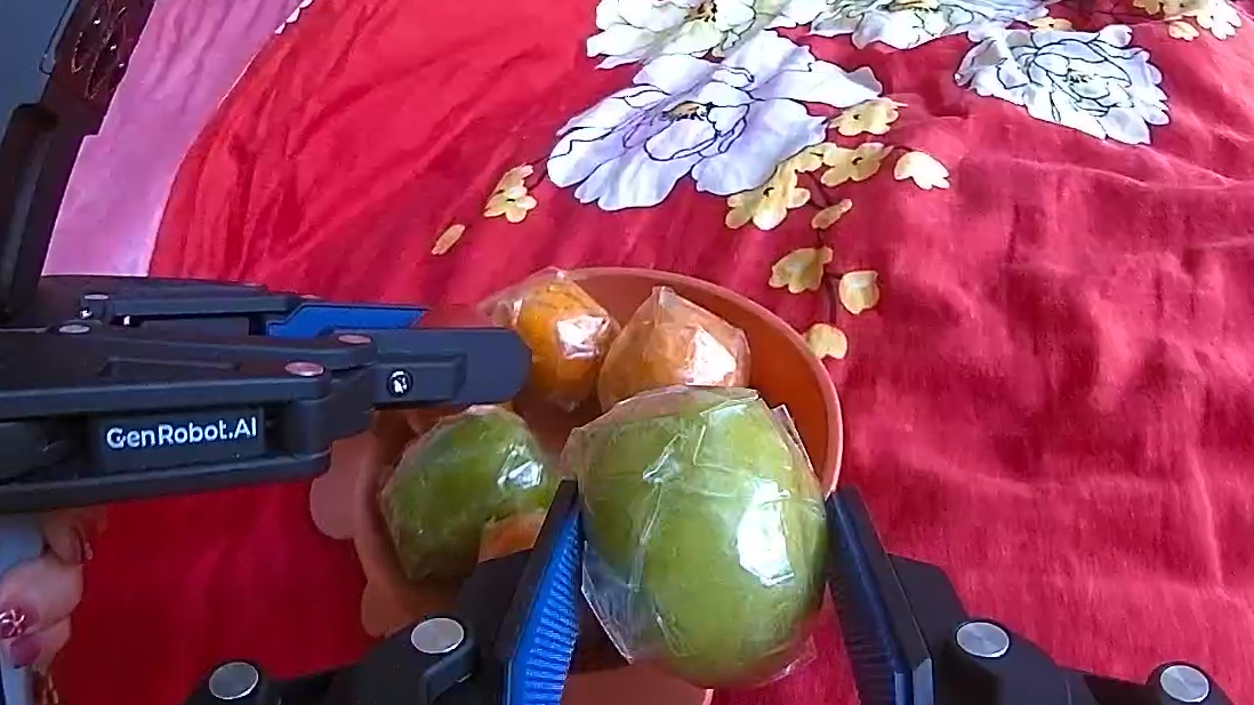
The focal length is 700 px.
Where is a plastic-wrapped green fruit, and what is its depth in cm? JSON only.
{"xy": [700, 494], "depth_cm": 9.9}
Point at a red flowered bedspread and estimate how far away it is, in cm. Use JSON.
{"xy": [1214, 328], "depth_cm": 16.8}
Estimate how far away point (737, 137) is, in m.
0.301
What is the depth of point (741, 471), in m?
0.102
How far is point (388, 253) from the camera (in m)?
0.298
